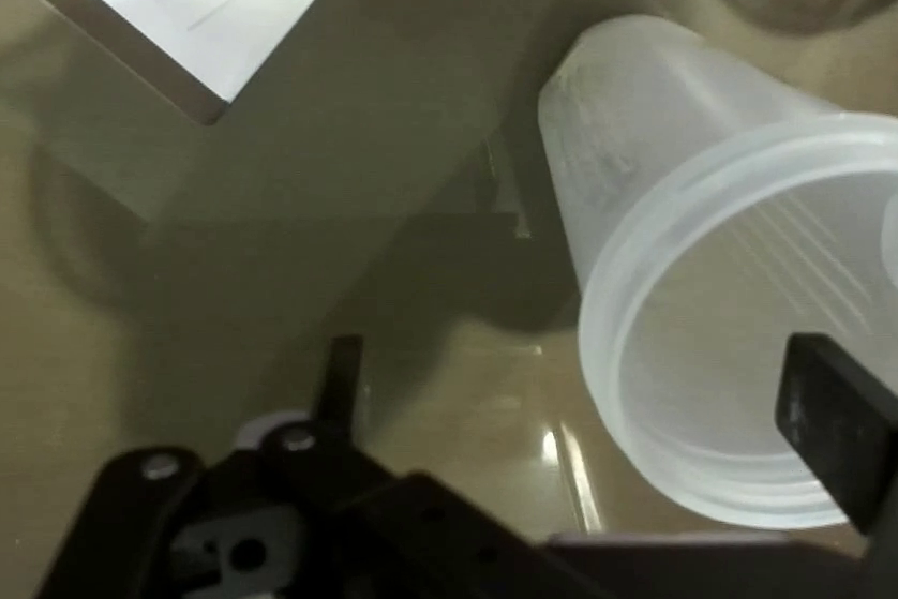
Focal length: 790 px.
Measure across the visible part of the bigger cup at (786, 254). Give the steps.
Actual size ≈ 8.6 cm
Endpoints: (683, 505), (845, 111)
Size in the image = √((845 − 683)² + (505 − 111)²) = 426 px
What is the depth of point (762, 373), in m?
0.209
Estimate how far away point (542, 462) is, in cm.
40.8
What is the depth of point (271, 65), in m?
0.309
